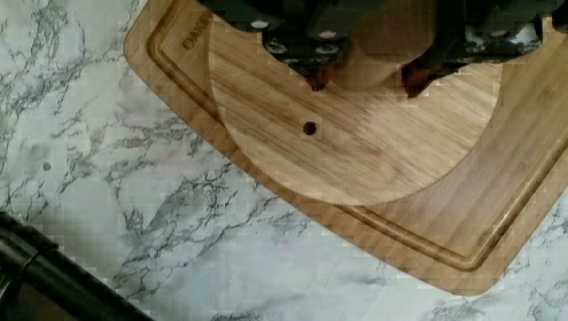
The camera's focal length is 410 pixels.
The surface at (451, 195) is 1.8 cm above the counter.
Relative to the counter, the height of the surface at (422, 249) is 1.7 cm.
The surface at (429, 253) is 1.7 cm above the counter.
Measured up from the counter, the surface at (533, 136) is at 1.6 cm.
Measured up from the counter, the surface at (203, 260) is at 0.0 cm.
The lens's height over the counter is 29.1 cm.
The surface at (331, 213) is 1.8 cm above the counter.
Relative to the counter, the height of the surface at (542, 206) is 1.7 cm.
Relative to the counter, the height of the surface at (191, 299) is 0.0 cm.
